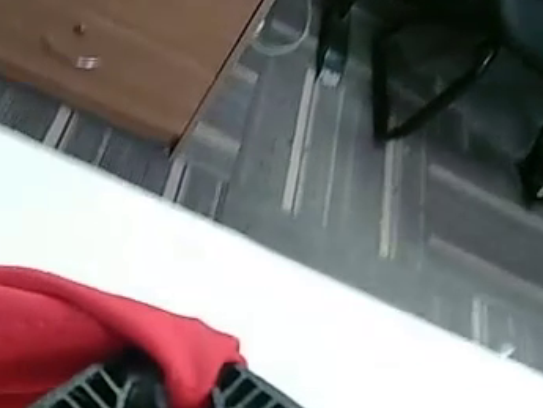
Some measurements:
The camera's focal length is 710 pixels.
From the lens, pixel <343, 358> is about 0.4 m away.
The distance between the lens and pixel <472, 230> is 1.7 m.
In camera coordinates, pixel <208, 73> has a depth of 1.3 m.
In camera coordinates, pixel <406, 255> has a depth of 1.5 m.
Pixel <271, 243> lies at roughly 1.4 m from the camera.
The distance between the camera and pixel <33, 13> comes out to 1.3 m.
Looking through the camera, pixel <542, 273> is about 1.7 m away.
